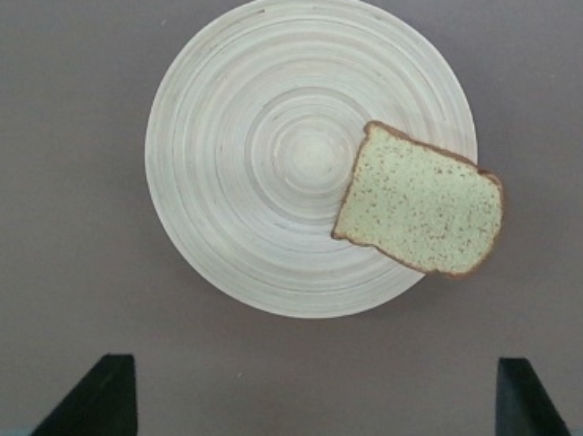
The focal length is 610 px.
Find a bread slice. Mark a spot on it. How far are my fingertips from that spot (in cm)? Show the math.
Where the fingertips would meet: pixel (319, 369), depth ≈ 16.4 cm
Bread slice: pixel (421, 203), depth ≈ 54.3 cm
Forward = object depth - fingertip depth = 54.3 - 16.4 = 37.9 cm
Right of the fingertips ≈ 6.7 cm
Down from the fingertips ≈ -0.5 cm
Straight-line distance = √(forward² + right² + down²) = √(37.9² + 6.7² + (-0.5)²) = 38.5 cm
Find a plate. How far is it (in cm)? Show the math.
Location: (267, 99)
Edge pixels: (237, 297), (371, 5)
Apparent span = √((371 - 237)² + (297 - 5)²) = 321 px
Actual span ≈ 29.5 cm
Distance = focal length · actual span / apparent span = 610 · 29.5 / 321 = 56.1 cm
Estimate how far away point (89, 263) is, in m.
0.607
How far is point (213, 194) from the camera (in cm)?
57.4
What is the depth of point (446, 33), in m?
0.569
